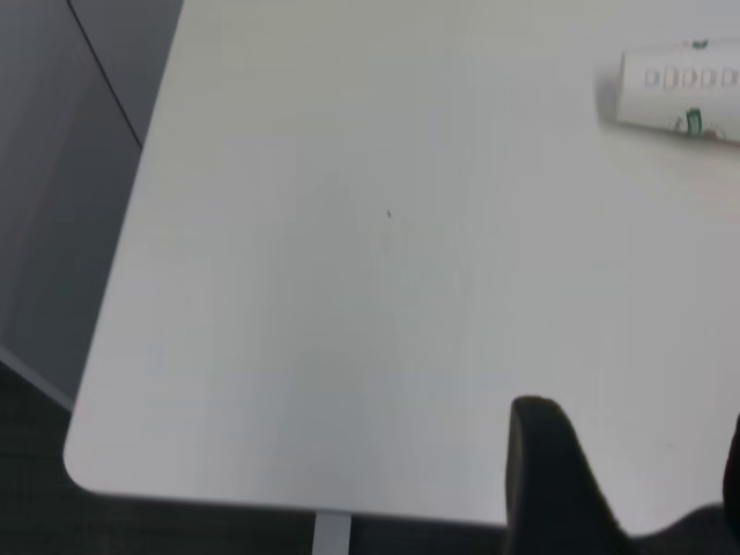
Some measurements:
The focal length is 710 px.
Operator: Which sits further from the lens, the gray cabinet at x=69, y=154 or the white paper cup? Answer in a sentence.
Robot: Ranking the white paper cup and the gray cabinet at x=69, y=154 by depth, the farther comes out as the gray cabinet.
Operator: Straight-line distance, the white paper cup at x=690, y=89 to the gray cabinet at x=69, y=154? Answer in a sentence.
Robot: Taking depth into account, the white paper cup at x=690, y=89 and the gray cabinet at x=69, y=154 are 81.7 centimeters apart.
